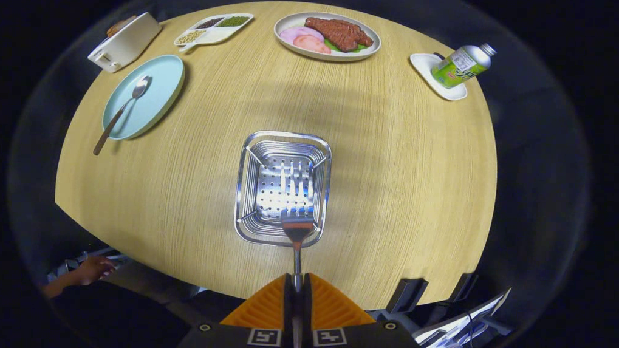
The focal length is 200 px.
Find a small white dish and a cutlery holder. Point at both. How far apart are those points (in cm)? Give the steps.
Small white dish: pixel (428, 69), depth ≈ 25.5 cm
Cutlery holder: pixel (251, 178), depth ≈ 25.8 cm
Difference in the image plane ≈ 42.4 cm
Depth difference = 25.8 - 25.5 = 0.3 cm
Total distance = √(difference in the image plane² + depth difference²) = √(42.4² + 0.3²) = 42.4 cm
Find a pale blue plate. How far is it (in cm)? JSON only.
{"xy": [160, 99], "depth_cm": 24.6}
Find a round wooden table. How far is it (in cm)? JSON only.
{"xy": [403, 169], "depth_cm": 25.8}
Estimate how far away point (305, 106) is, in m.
0.258
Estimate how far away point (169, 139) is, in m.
0.260
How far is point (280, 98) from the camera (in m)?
0.259
